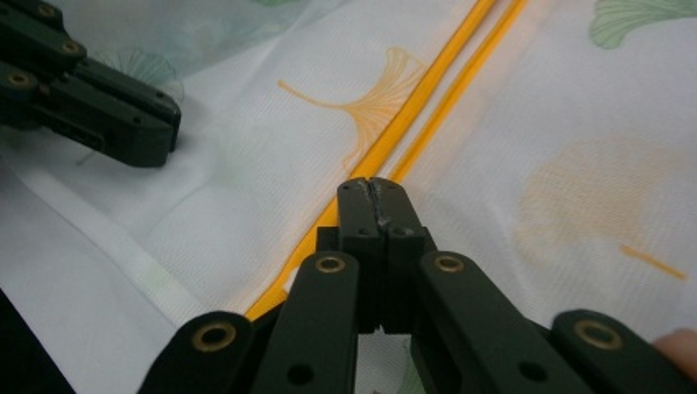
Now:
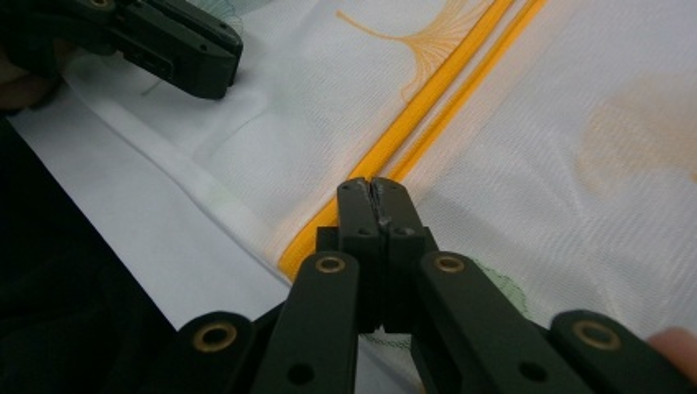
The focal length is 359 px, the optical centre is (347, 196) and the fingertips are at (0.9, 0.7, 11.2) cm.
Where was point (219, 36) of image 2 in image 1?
[155, 107]
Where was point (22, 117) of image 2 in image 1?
out of view
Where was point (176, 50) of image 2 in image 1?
[107, 123]
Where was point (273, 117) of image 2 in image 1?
[216, 187]
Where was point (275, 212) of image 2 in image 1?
[218, 295]
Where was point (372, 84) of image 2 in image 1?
[315, 153]
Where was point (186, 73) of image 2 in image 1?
[120, 145]
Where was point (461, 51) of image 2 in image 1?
[401, 117]
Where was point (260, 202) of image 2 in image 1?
[203, 284]
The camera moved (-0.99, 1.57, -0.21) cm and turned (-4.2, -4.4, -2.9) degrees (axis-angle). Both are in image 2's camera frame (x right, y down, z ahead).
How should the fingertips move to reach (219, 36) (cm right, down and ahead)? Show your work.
In image 1: (155, 107)
Lens distortion: small
With the camera's turn undone = (155, 107) rotated by (4.2, 4.4, 2.9) degrees = (191, 73)
Shift in y = 73 - 36 = 37 px
Pixels from centre = 73 - 196 = -123 px
Depth = (focal length × move down - pixels from centre × move ahead) / shift = (359 × 1.57 - (-123) × (-0.21)) / 37 = (563.63 - 25.83) / 37 = 537.8 / 37 = 14.5 cm
Right of the camera = (x - centre x) × depth / focal length = (219 - 347) × 14.5 / 359 = -5.2 cm
Down from the camera = (y - centre y) × depth / focal length = (36 - 196) × 14.5 / 359 = -6.5 cm
From the fingertips = (right, down, depth) - fingertips = (-5.2, -6.5, 14.5) - (0.9, 0.7, 11.2) = (-6.1, -7.2, 3.3) cm
Would closing now pinch that exact spot? no
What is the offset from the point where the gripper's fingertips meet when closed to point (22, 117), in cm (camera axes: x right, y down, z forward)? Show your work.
In image 1: out of view, so can't triangulate
Depth by eye ≈ 19.1 cm
Right of the camera ≈ -17.5 cm
Down from the camera ≈ -4.3 cm
From the fingertips = (right, down, depth) - fingertips = (-17.5, -4.3, 19.1) - (0.9, 0.7, 11.2) = (-18.4, -5.0, 7.9) cm
Would closing now pinch that exact spot? no
